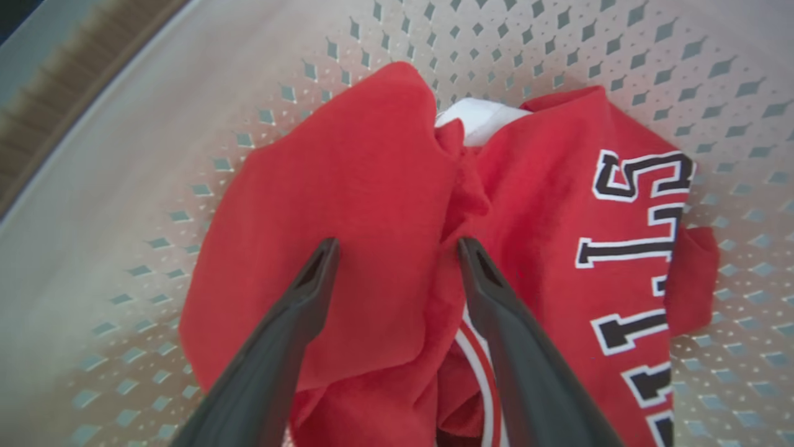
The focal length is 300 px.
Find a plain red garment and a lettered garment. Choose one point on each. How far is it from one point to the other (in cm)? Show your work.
Plain red garment: pixel (335, 187), depth ≈ 11.6 cm
Lettered garment: pixel (558, 205), depth ≈ 12.3 cm
Difference in the image plane ≈ 9.1 cm
Depth difference = 12.3 - 11.6 = 0.7 cm
Distance = √(difference in the image plane² + depth difference²) = √(9.1² + 0.7²) = 9.1 cm
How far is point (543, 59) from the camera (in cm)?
15.6
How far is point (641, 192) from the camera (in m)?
0.140
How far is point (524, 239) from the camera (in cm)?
12.6
